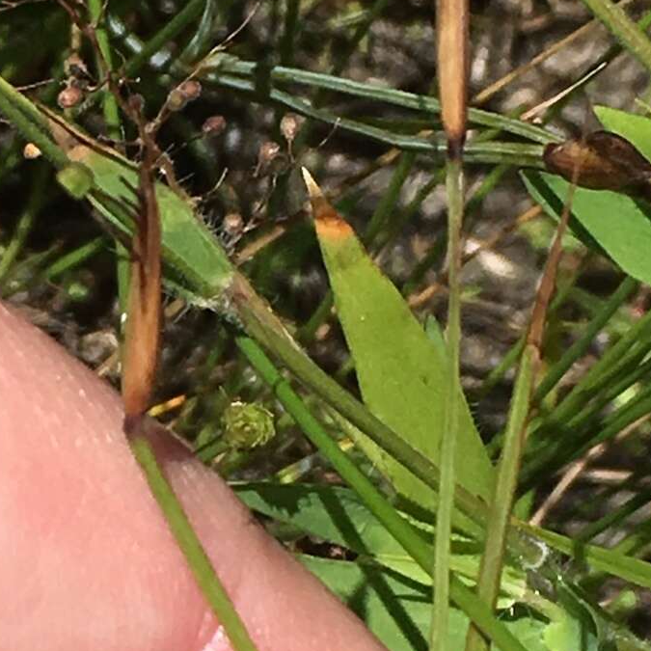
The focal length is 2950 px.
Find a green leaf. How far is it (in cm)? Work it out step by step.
Pixel: (396, 365)
Opposite edges: (323, 212), (475, 497)
Size in the image = sqrt((475 - 323)**2 + (497 - 212)**2) = 323 px
Real size ~ 1.7 cm
Distance = focal length * real size / size in the image = 2950 * 1.7 / 323 = 15.5 cm
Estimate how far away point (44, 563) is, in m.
0.161
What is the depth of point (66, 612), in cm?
16.2
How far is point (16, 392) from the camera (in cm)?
16.1
